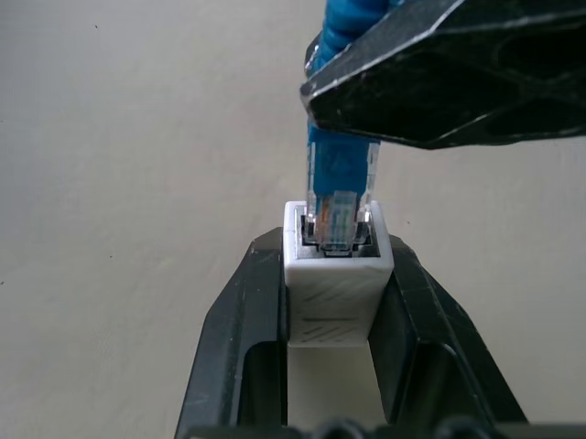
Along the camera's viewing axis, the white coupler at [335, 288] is 71 mm out.
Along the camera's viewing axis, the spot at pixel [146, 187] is 103 mm out.
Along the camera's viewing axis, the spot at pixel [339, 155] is 61 mm out.
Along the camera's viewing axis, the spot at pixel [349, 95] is 52 mm out.
